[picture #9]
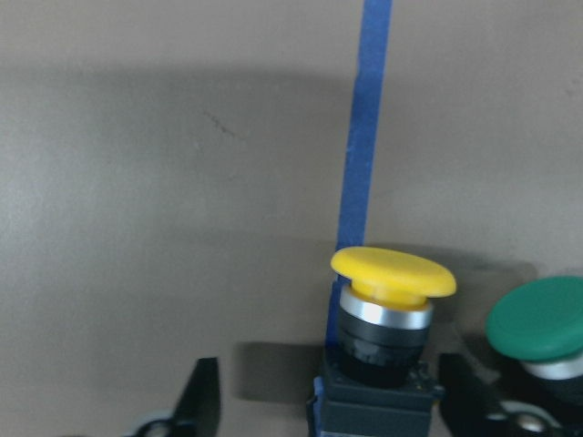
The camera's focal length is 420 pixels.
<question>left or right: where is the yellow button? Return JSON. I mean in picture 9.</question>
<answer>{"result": "right"}</answer>
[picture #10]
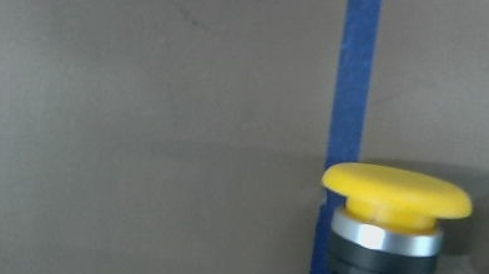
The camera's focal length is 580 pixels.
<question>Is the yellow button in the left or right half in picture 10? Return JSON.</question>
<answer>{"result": "right"}</answer>
